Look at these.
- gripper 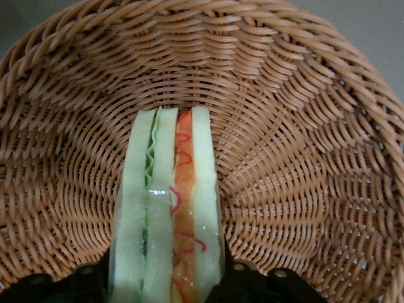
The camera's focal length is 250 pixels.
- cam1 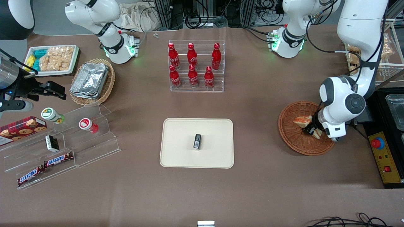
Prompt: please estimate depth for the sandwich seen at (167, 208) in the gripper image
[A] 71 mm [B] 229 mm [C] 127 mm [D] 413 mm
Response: [C] 127 mm

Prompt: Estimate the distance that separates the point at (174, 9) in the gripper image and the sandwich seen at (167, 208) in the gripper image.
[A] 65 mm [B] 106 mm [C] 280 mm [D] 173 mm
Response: [B] 106 mm

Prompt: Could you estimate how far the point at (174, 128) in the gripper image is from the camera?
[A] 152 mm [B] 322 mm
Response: [A] 152 mm

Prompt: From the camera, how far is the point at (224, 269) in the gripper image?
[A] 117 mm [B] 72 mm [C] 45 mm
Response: [A] 117 mm

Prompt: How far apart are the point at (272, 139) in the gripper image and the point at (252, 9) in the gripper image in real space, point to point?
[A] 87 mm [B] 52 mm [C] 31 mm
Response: [A] 87 mm

